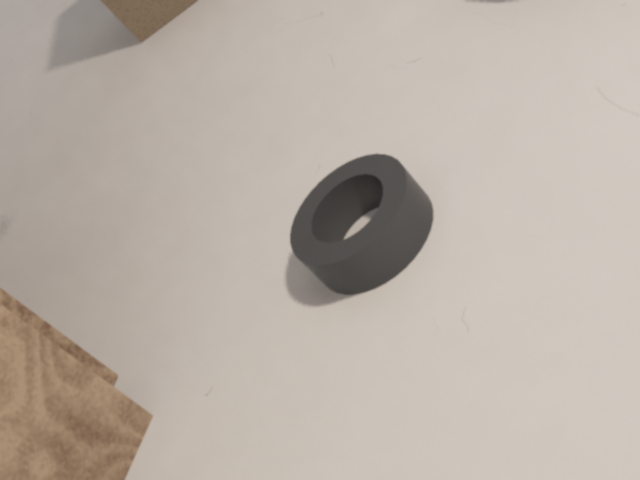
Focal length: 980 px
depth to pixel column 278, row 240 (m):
0.41
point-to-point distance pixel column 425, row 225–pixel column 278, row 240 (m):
0.08
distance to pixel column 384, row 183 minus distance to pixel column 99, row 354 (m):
-0.08
